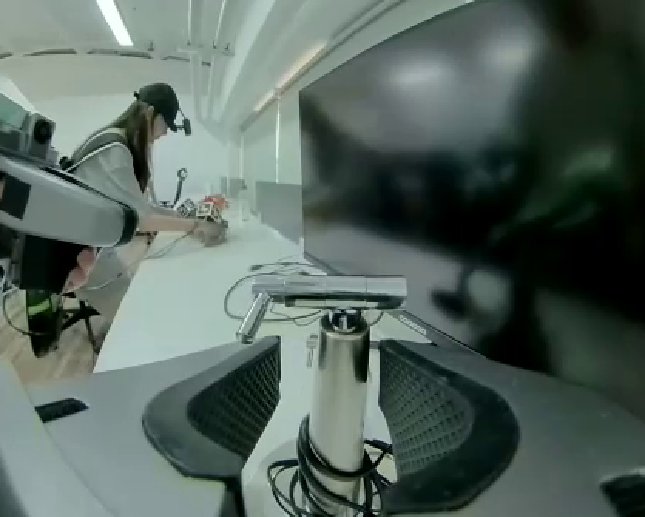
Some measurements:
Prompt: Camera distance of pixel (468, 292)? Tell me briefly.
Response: Somewhere near 205 mm.

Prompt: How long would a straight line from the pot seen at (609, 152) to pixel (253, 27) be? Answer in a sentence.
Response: I can't answer that: there isn't a pot in the photo.

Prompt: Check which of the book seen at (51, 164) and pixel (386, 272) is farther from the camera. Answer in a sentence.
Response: This image doesn't seem to have a book in it.

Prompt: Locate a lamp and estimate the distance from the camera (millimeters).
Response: (337, 406), 108 mm

